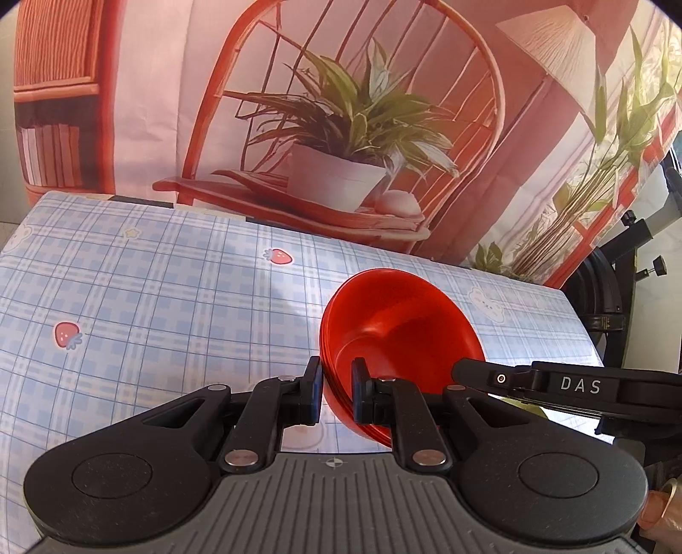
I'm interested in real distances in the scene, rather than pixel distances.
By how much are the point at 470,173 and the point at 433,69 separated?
0.645 ft

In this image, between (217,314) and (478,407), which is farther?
(217,314)

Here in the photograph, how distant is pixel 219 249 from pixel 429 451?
305 millimetres

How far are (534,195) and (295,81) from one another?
480 millimetres

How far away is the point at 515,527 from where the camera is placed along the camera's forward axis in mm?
35

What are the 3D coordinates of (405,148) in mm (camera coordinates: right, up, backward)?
(100, 199, -417)

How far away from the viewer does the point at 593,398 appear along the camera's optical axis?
9.9 cm

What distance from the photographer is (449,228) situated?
57.4 centimetres

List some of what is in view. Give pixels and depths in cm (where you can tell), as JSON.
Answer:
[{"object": "potted plant", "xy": [341, 171], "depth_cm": 43.4}, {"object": "checked tablecloth", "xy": [171, 298], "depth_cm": 26.1}, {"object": "exercise bike", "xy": [618, 298]}]

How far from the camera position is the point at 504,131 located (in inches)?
15.75

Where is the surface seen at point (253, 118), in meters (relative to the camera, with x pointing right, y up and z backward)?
(-0.103, 0.215, -0.356)

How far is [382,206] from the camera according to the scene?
50.1 centimetres

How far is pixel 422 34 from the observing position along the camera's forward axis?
282 mm

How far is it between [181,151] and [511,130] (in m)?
0.490

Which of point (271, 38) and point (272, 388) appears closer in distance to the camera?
point (272, 388)

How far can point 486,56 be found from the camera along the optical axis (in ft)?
0.991

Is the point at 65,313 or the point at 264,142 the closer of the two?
the point at 65,313

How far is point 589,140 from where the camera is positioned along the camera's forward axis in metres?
0.403
